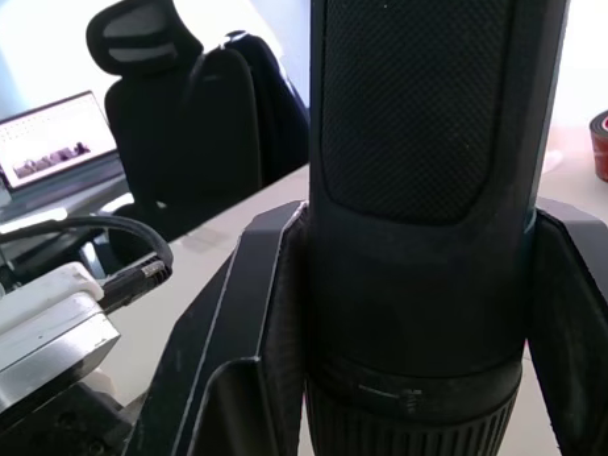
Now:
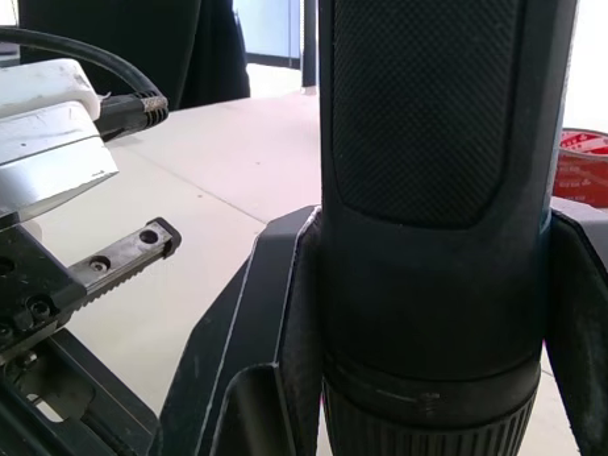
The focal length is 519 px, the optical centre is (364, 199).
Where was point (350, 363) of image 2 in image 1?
on the gripper
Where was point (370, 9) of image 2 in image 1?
on the gripper
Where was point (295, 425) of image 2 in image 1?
on the gripper
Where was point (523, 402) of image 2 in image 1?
on the gripper
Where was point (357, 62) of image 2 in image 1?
on the gripper
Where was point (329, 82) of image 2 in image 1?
on the gripper
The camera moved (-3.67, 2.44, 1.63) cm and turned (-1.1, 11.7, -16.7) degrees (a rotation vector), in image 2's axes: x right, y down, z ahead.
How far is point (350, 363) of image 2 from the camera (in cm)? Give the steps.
Same point in image 1: it moves with the camera, so can't triangulate
Depth by eye ~ 8.0 cm
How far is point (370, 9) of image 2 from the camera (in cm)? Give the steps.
Same point in image 1: it moves with the camera, so can't triangulate
Depth by eye ~ 6.3 cm
